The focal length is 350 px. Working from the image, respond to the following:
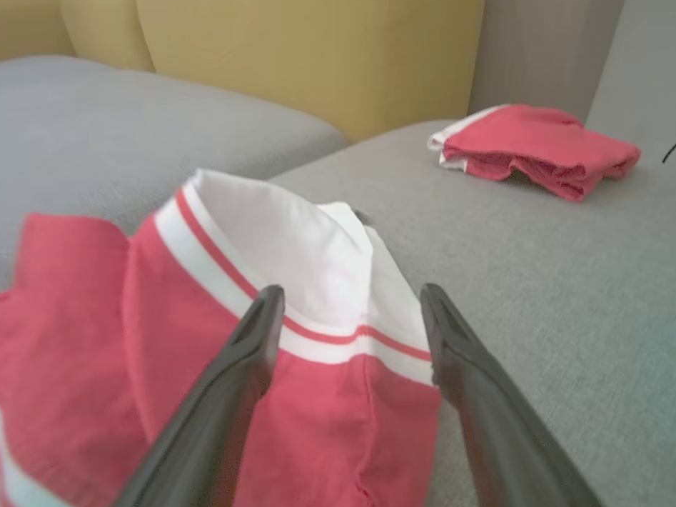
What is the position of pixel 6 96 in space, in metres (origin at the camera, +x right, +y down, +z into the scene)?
(-0.882, -0.420, 0.927)

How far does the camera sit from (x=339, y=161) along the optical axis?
0.41m

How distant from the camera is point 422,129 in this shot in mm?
512

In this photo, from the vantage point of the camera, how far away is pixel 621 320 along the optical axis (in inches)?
7.37

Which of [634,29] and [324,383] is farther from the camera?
[634,29]

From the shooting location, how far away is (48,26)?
1927mm

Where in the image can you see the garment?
[209,350]

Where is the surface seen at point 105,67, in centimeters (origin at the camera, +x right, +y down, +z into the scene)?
(-88.3, -70.7, 134.5)

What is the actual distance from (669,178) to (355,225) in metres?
0.36

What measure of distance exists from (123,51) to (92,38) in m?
0.43

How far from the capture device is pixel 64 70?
4.161 ft

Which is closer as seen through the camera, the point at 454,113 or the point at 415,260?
the point at 415,260

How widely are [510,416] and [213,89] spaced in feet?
3.13

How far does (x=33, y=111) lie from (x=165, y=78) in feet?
1.14

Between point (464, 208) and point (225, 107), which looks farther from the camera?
point (225, 107)

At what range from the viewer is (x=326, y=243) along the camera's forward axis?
0.16 m

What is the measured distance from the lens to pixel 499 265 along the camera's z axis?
22.3 cm

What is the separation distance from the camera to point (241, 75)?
0.88 meters
